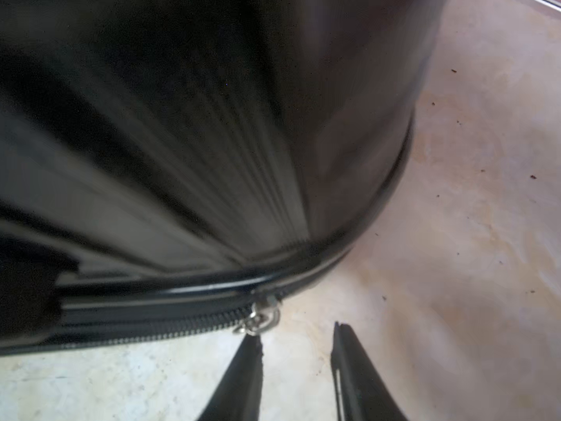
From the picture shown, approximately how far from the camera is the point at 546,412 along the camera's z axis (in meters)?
0.142

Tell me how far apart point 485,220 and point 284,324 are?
0.518 feet

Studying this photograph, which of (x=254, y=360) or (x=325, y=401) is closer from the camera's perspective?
(x=254, y=360)

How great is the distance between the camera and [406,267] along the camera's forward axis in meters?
0.180

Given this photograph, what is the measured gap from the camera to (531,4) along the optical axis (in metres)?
0.253

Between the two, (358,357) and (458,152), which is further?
(458,152)

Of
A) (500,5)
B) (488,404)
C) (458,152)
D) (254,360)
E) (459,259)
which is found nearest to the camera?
(254,360)

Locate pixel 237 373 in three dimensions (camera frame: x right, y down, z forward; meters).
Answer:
(-0.012, 0.043, 0.077)

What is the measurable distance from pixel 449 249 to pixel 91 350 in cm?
26.0

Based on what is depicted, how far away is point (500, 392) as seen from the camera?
0.148 m

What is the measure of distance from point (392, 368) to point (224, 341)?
0.355 ft

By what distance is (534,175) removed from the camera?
0.189 meters

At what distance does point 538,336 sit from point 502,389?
0.125 feet

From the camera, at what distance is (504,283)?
0.167 metres

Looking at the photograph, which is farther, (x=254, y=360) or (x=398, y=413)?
(x=254, y=360)

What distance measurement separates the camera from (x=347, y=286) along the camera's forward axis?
0.182 meters

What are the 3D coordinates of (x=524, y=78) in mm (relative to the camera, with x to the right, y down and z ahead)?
(219, -111, 221)

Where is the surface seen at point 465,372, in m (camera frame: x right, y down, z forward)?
(0.110, 0.089, 0.154)

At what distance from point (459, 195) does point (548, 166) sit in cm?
7.2

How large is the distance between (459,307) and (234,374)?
157 mm

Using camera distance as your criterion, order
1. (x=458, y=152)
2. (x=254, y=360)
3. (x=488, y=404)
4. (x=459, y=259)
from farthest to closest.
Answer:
(x=458, y=152), (x=459, y=259), (x=488, y=404), (x=254, y=360)

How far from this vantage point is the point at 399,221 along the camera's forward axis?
0.630 feet

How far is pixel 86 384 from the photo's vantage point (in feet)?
0.616
